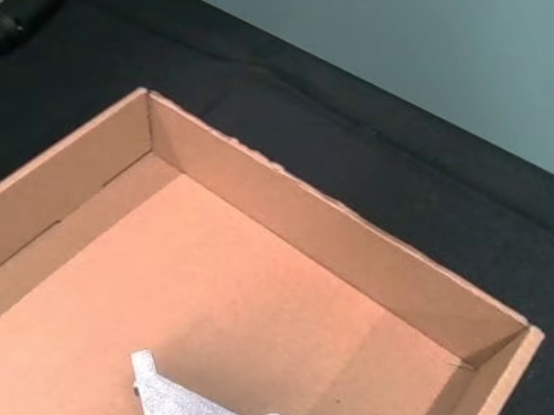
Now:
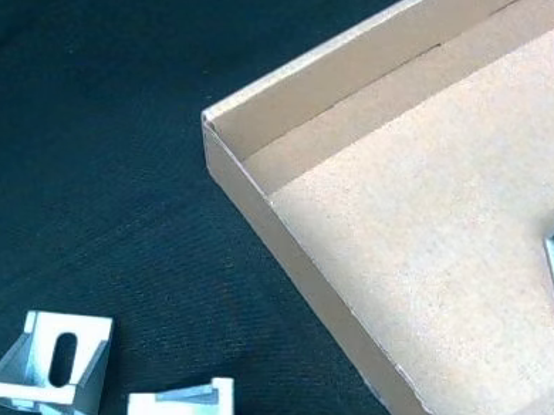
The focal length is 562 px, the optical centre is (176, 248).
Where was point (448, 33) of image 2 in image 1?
[61, 210]
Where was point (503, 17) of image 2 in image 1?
[118, 184]
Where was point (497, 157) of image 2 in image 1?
[111, 326]
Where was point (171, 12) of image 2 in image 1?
out of view
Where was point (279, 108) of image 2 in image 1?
out of view
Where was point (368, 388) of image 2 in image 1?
out of view
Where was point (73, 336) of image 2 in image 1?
out of view
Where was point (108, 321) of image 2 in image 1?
out of view
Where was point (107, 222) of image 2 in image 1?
out of view
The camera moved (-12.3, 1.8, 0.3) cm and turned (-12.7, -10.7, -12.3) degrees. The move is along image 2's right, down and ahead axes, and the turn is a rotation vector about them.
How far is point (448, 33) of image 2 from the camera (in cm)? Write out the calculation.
Same point in image 1: (61, 210)
Lens distortion: small
Without the rotation = (61, 210) rotated by (12.7, 10.7, 12.3) degrees = (189, 70)
Parallax in x = 189 - 448 = -259 px
Pixels from centre = 189 - 176 = 13 px
Depth = (focal length * move right - pixels from centre * move ahead) / parallax = (562 * (-12.3) - 13 * 0.3) / (-259) = (-6912.6 - 3.9) / (-259) = -6916.5 / (-259) = 26.7 cm
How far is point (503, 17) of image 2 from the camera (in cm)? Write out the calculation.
Same point in image 1: (118, 184)
Lens distortion: small
Without the rotation = (118, 184) rotated by (12.7, 10.7, 12.3) degrees = (252, 53)
Parallax in x = 252 - 503 = -251 px
Pixels from centre = 252 - 176 = 76 px
Depth = (focal length * move right - pixels from centre * move ahead) / parallax = (562 * (-12.3) - 76 * 0.3) / (-251) = (-6912.6 - 22.8) / (-251) = -6935.4 / (-251) = 27.6 cm
